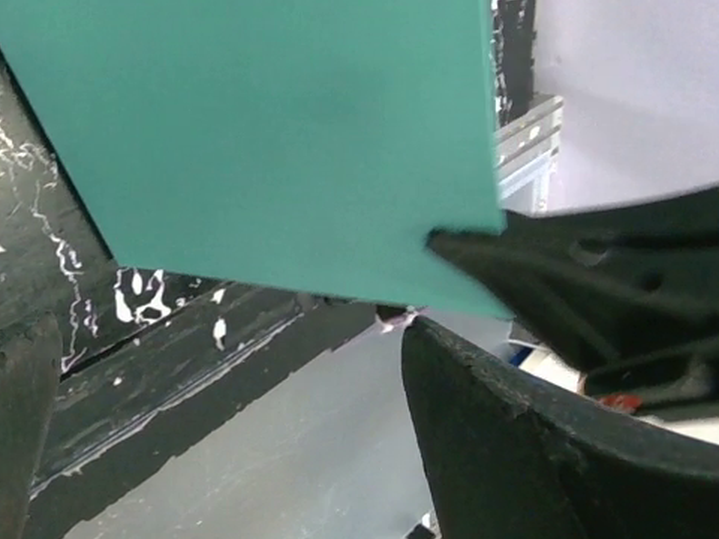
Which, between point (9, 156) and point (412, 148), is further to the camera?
point (9, 156)

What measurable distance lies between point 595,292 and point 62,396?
1.066 feet

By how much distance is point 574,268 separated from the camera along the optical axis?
0.786 feet

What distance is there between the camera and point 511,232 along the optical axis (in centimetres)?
25.4

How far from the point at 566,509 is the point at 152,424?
16.95 inches

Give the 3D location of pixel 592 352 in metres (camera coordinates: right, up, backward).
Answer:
(0.086, -0.031, -0.267)

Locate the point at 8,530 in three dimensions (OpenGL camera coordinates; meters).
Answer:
(-0.062, -0.046, -0.107)

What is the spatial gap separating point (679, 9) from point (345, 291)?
1.781ft

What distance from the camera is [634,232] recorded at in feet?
0.775

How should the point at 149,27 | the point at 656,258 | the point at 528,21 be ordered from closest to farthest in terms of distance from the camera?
the point at 656,258 → the point at 149,27 → the point at 528,21

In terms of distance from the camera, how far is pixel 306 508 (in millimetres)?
672

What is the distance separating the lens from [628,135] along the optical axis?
2.522ft

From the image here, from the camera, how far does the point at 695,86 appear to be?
70.4 centimetres

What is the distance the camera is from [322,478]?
67.7 centimetres

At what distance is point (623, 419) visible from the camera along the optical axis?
0.092m

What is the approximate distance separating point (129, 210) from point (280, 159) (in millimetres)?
123

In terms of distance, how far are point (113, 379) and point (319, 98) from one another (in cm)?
27.9

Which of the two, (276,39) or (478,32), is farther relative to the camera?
(276,39)

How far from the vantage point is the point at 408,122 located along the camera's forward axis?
0.236 metres

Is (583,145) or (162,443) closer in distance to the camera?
(162,443)

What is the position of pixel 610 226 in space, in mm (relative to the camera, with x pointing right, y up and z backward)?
(84, 15, -241)

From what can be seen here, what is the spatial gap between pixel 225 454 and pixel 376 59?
0.410 meters

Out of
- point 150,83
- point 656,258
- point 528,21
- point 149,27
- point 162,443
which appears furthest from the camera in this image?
point 528,21
